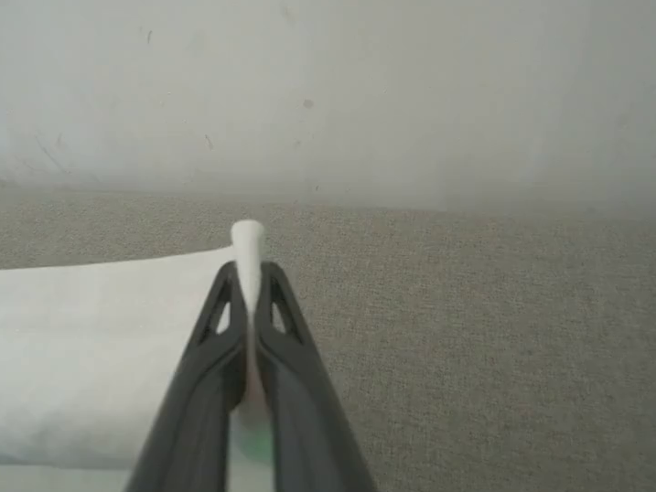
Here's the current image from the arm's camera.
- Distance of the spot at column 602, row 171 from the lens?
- 44.9 centimeters.
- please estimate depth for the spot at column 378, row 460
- 23.1 centimeters.
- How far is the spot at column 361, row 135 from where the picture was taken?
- 46.8 centimeters.
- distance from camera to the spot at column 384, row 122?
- 45.4 centimeters.
